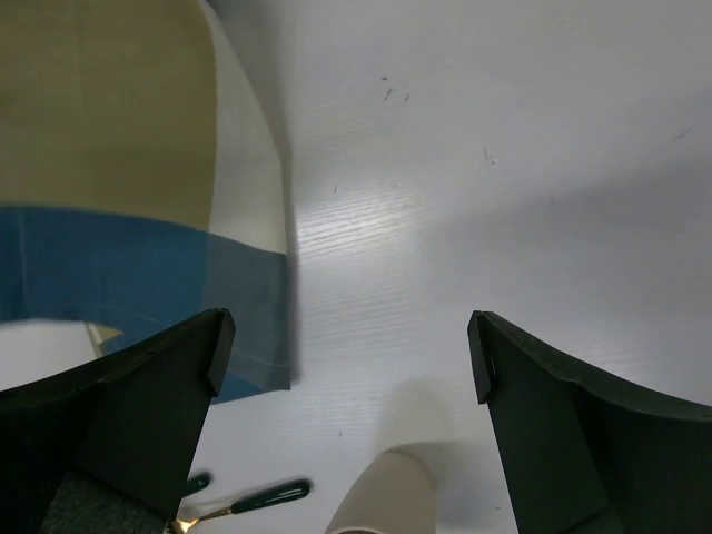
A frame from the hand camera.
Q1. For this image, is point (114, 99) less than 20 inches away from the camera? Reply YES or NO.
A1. YES

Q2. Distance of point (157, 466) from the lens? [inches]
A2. Approximately 4.1 inches

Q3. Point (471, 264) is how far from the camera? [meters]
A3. Approximately 0.326 meters

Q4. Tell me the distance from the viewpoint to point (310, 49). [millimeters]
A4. Approximately 329 millimeters

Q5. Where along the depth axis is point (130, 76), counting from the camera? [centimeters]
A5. Approximately 34.8 centimeters

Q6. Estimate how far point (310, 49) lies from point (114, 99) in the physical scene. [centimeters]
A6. Approximately 16.8 centimeters

